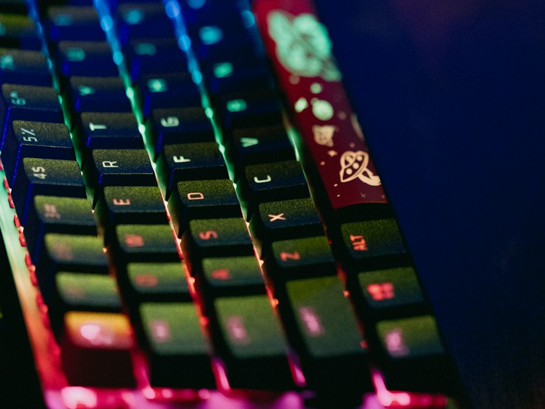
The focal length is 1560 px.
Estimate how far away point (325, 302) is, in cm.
36.8
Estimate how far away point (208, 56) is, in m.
0.43
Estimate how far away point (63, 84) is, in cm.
40.7
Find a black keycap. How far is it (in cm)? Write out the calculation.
Pixel: (326, 335)
Edges: (304, 278), (350, 391)
Apparent span = sqrt((350 - 304)^2 + (391 - 278)^2) = 122 px
Physical span: about 2.8 cm
Distance = focal length * physical span / apparent span = 1560 * 2.8 / 122 = 35.8 cm
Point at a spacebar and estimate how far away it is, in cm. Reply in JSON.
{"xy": [318, 100], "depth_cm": 42.4}
